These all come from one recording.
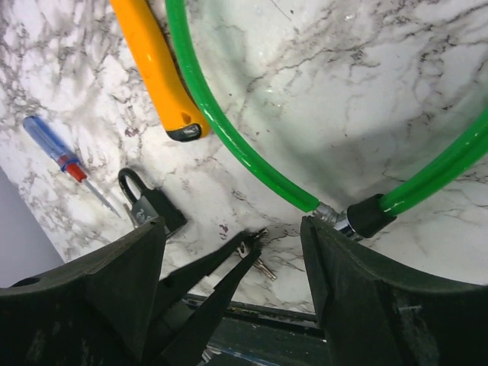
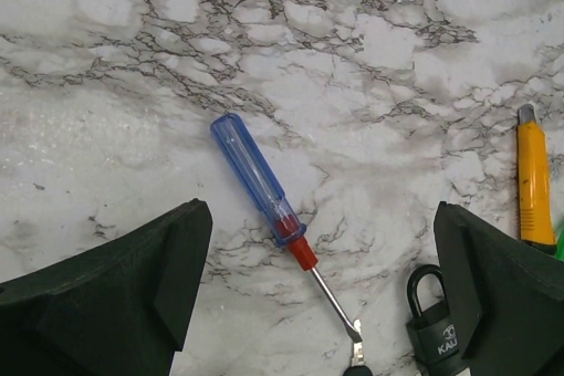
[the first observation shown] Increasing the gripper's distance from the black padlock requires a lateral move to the right.
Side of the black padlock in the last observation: right.
